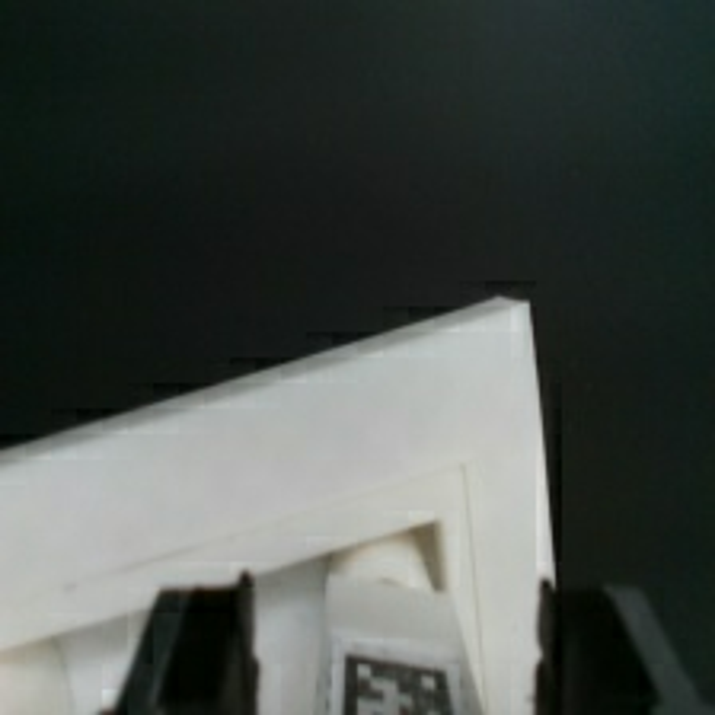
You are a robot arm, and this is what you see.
Depth to the spot at pixel 624,330, please. [cm] Tell me briefly.
=> 15.4 centimetres or so.
Which one's further back, the spot at pixel 563,445 or the spot at pixel 512,563? Tell me briefly.
=> That would be the spot at pixel 563,445.
Can you tell me which is farther away, the spot at pixel 678,521 or the spot at pixel 119,486? Tell me briefly.
=> The spot at pixel 678,521 is further away.
